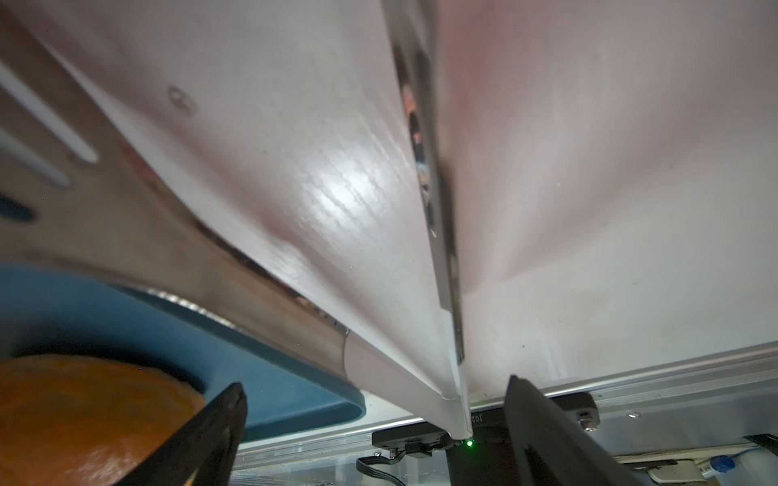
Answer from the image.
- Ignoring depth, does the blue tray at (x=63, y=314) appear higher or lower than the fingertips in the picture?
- higher
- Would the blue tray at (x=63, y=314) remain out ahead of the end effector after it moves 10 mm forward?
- yes
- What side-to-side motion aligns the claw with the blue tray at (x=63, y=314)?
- 13.5 cm to the left
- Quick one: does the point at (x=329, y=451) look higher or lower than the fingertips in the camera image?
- lower
